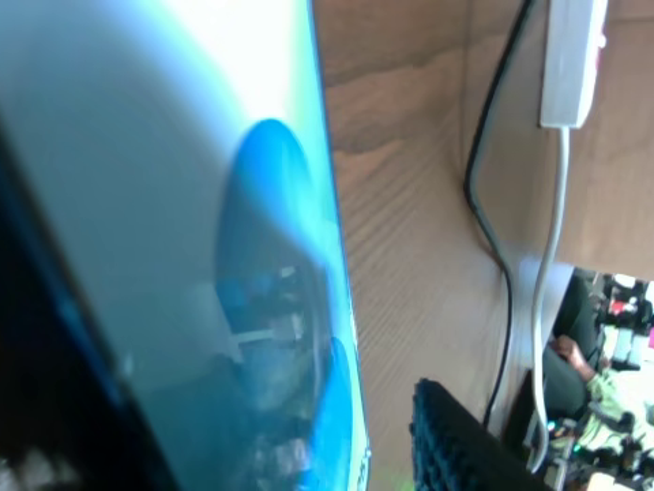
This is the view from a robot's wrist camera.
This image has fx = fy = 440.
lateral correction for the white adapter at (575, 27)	right
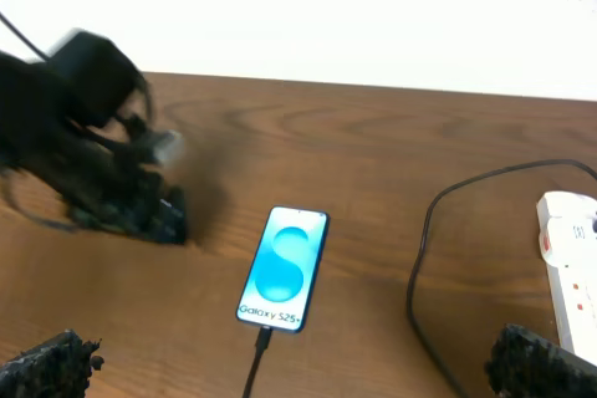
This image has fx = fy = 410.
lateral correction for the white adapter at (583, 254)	right
